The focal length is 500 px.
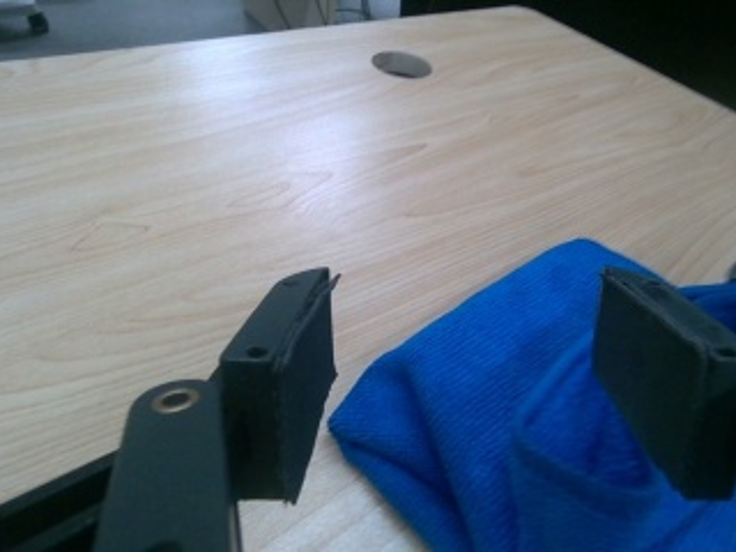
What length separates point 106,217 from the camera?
242mm

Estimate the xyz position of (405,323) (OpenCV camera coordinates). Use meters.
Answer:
(0.017, 0.020, 0.216)

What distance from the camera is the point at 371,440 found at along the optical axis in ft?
0.524

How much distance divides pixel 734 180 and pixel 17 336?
0.431 m

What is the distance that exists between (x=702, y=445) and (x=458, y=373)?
101 mm

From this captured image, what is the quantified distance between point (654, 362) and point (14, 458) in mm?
182

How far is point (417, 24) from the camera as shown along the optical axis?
47.0 cm

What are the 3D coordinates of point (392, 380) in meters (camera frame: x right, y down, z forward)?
(0.009, 0.036, 0.173)

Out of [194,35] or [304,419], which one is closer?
[304,419]

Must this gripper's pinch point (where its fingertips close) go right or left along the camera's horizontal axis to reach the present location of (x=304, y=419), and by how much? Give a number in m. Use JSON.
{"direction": "left", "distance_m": 0.030}

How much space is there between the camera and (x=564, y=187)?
0.998 feet

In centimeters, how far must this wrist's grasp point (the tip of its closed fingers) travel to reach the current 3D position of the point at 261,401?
5.4

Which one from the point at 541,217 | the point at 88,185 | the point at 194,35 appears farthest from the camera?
the point at 194,35

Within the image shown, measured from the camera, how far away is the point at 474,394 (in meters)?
0.162

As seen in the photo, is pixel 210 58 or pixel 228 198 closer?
pixel 228 198

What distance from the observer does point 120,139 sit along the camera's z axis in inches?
11.24

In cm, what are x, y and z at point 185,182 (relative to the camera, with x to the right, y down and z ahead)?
(-9.3, -4.8, 26.6)

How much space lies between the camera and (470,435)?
151mm

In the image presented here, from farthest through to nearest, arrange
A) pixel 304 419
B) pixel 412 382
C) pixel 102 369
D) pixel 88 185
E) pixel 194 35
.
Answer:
pixel 194 35
pixel 88 185
pixel 102 369
pixel 412 382
pixel 304 419

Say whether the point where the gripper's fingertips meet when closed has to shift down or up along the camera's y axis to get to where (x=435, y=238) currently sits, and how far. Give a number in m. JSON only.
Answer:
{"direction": "up", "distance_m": 0.027}

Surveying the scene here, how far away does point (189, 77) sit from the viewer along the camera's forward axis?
1.129ft

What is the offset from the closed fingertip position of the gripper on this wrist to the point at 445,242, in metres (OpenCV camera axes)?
(0.020, -0.025, 0.144)

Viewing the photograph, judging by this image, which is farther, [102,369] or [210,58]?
[210,58]

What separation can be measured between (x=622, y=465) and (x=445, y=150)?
22.4 centimetres

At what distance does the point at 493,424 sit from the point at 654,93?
1.362 ft

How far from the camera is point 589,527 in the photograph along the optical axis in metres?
0.114

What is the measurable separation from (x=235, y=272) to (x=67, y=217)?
8.3 cm
